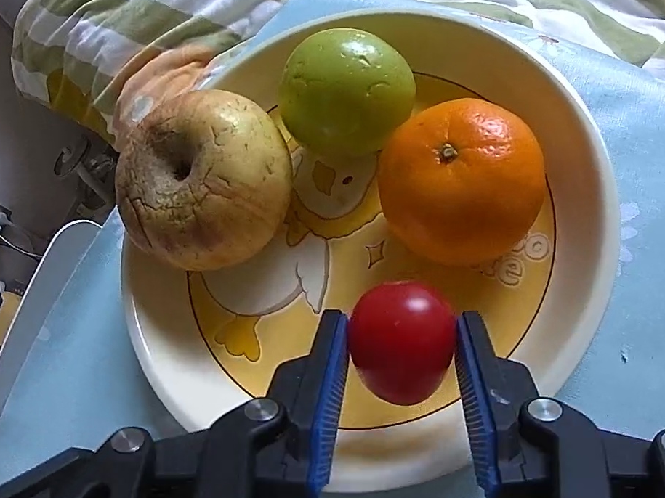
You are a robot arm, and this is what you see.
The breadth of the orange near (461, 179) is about 5.8 cm.
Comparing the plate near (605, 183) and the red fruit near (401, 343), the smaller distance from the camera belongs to the red fruit.
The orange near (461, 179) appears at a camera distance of 13.4 cm.
